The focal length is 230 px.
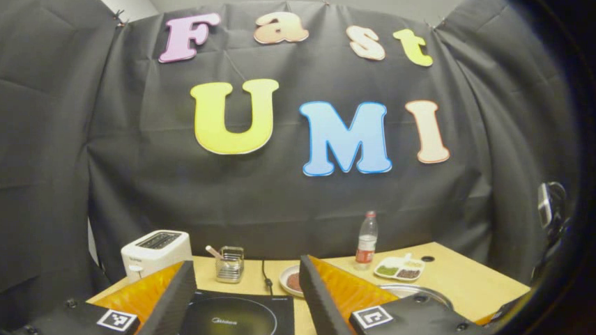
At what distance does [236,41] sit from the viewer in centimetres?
82.0

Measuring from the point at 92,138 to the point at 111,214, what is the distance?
0.408 metres

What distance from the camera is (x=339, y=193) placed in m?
0.854

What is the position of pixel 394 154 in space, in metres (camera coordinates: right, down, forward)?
(0.420, -0.061, 0.899)

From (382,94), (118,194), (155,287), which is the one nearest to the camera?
(155,287)

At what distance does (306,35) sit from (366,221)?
0.924m

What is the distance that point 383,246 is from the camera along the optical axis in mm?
850

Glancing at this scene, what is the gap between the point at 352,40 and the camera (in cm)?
91.3

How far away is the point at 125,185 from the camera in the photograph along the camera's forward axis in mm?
698

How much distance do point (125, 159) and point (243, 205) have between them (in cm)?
53.7

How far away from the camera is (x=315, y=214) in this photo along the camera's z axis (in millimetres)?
838

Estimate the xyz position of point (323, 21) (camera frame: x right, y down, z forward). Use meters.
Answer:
(0.187, -0.818, 0.896)

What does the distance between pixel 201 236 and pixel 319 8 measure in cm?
137.7

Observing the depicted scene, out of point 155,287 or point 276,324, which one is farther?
point 276,324

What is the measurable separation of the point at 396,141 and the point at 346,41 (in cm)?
57.8

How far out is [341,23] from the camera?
2.997 ft

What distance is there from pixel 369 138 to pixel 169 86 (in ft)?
2.827

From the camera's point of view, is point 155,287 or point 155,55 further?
point 155,55

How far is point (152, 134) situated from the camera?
73.0 centimetres

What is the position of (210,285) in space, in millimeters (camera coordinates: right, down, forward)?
(-243, 420, 560)

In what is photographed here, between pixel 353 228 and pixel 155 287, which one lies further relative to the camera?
pixel 353 228

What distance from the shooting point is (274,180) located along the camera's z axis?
81.2 cm

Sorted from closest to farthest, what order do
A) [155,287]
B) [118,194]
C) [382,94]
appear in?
[155,287]
[118,194]
[382,94]
